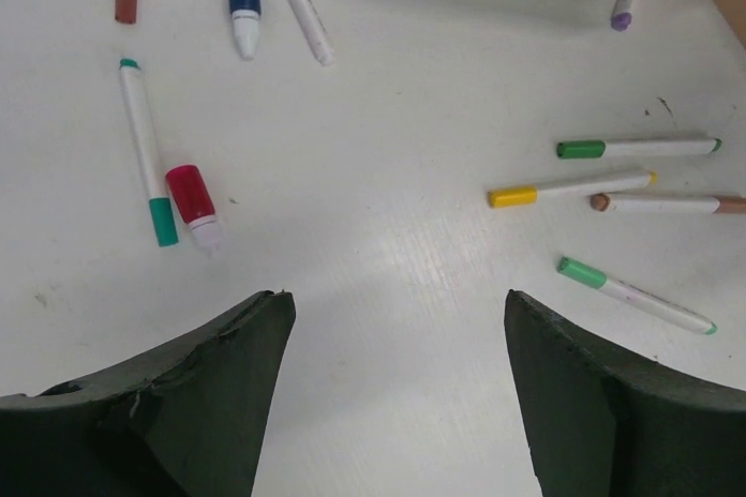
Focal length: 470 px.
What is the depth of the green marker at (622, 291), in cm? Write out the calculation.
Real size ≈ 12.5 cm
Opposite edges: (560, 264), (715, 332)
Apparent size = sqrt((715 - 560)^2 + (332 - 264)^2) = 169 px
Depth = focal length * real size / apparent size = 470 * 12.5 / 169 = 34.8 cm
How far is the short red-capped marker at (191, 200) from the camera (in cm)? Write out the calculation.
Real size ≈ 5.8 cm
Opposite edges: (178, 166), (213, 252)
Apparent size = sqrt((213 - 178)^2 + (252 - 166)^2) = 93 px
Depth = focal length * real size / apparent size = 470 * 5.8 / 93 = 29.3 cm
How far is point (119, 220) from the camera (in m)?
0.300
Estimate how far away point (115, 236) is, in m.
0.299
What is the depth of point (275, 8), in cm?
31.8
